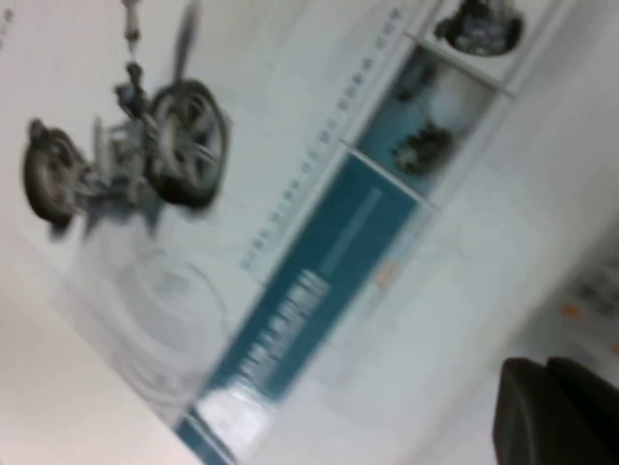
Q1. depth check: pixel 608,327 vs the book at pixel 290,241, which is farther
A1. The book at pixel 290,241

